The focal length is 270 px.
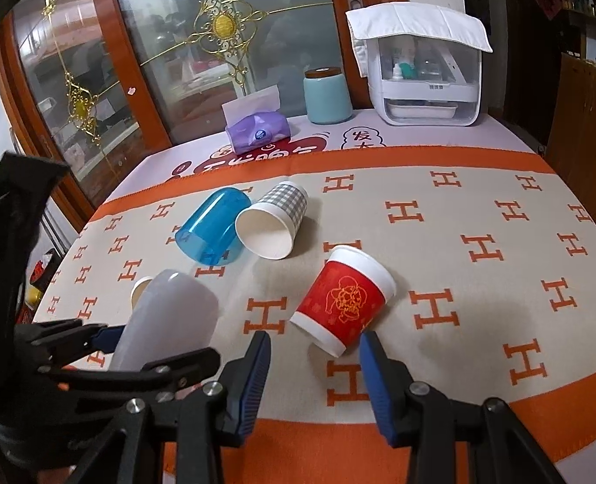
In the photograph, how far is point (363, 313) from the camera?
19.8 cm

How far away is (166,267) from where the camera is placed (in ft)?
1.17

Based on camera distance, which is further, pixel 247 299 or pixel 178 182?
pixel 178 182

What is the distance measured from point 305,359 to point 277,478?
4.50 inches

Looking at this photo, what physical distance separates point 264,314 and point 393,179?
0.28 meters

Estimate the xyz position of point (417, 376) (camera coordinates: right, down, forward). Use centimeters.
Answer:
(10.1, 11.3, 18.9)

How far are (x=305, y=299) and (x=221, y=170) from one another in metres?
0.41

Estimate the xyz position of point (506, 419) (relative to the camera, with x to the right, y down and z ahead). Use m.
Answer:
(0.059, 0.049, 0.045)

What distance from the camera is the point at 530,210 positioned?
0.28m

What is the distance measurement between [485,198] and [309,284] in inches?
11.36

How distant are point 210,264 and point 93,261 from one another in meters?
0.33

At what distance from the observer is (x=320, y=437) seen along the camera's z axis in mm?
172

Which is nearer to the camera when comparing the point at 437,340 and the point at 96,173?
the point at 437,340

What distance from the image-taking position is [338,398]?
0.19 m

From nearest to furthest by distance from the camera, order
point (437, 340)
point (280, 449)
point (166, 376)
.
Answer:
point (166, 376) → point (280, 449) → point (437, 340)

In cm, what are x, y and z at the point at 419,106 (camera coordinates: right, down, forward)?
(25.6, -30.3, 48.4)

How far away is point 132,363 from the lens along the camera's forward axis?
11.9 cm

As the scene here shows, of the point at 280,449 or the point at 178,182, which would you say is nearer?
the point at 280,449

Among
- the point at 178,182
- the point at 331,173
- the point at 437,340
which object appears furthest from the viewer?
the point at 178,182

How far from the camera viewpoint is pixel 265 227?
30.4cm

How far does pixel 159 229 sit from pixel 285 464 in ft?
1.38

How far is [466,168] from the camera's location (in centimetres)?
37.8

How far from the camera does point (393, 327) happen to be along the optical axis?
0.745ft
